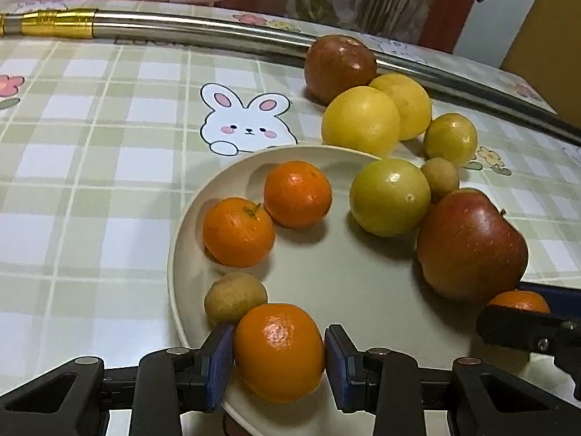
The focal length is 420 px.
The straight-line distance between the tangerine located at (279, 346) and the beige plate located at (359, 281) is 0.099 m.
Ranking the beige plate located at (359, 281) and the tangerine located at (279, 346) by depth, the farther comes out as the beige plate.
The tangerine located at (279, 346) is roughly 0.031 m across.
